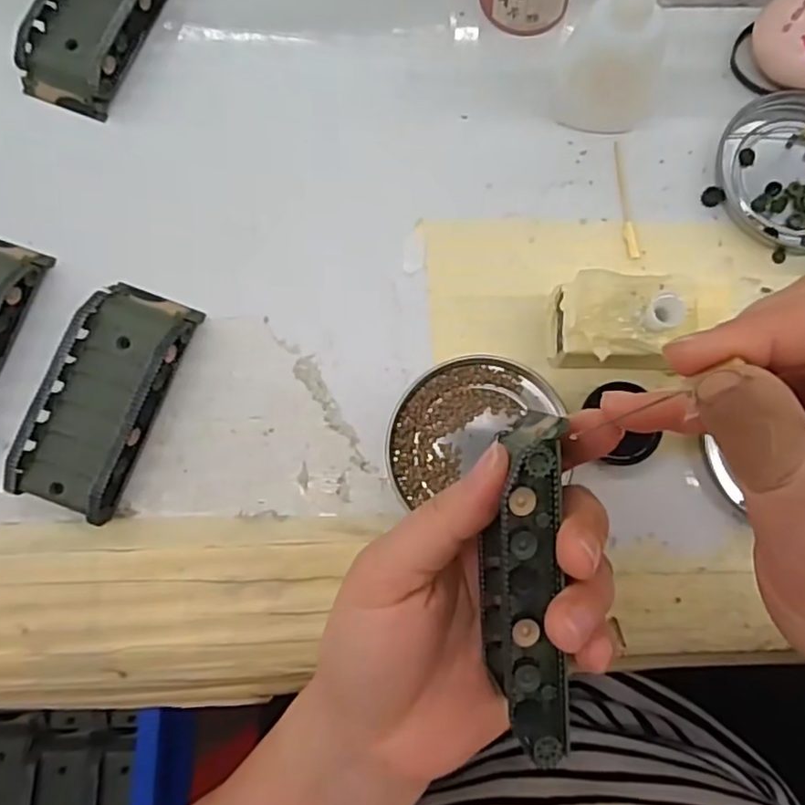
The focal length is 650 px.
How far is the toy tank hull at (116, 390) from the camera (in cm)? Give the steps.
Edge pixels: (149, 292), (53, 502)
Actual size: about 9.9 cm
Size in pixels = sqrt((149 - 53)^2 + (502 - 292)^2) = 231 px
Distance = focal length * actual size / size in pixels = 650 * 9.9 / 231 = 27.9 cm
